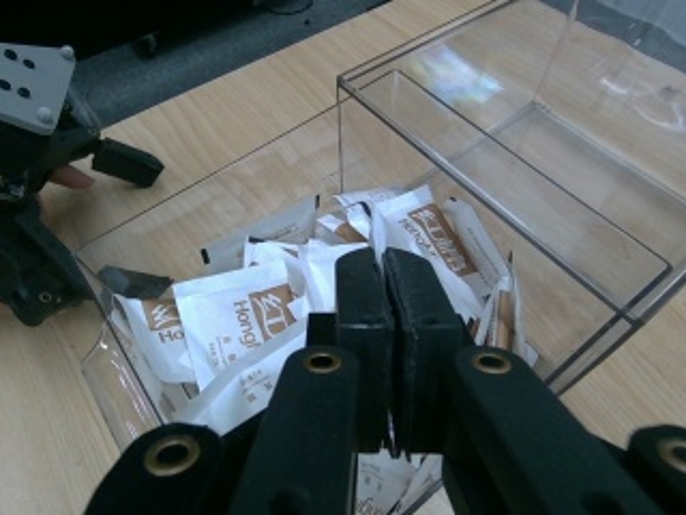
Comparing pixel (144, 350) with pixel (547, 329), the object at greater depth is pixel (547, 329).
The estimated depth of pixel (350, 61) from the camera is 15.6 in.
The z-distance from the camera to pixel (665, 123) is 11.4 in.
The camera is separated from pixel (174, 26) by 52.2 in.
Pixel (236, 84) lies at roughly 15.0 in from the camera.
